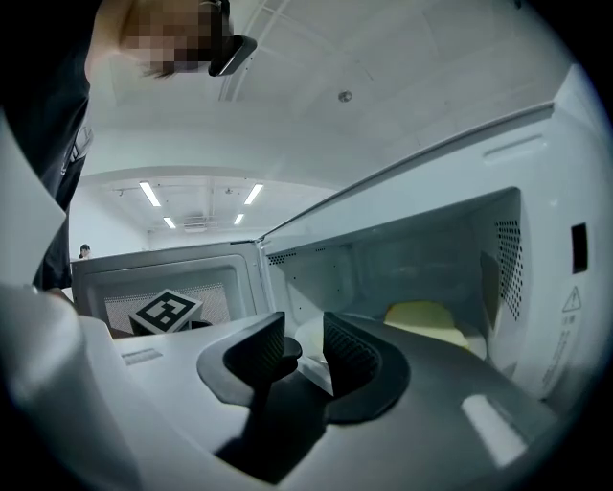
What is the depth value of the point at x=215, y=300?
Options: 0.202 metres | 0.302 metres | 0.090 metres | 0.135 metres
0.202 metres
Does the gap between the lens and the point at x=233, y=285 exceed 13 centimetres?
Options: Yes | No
Yes
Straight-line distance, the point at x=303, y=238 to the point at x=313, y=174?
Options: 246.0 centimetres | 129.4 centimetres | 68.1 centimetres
246.0 centimetres
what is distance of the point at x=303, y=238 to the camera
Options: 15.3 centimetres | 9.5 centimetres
15.3 centimetres
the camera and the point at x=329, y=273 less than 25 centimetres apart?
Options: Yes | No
No
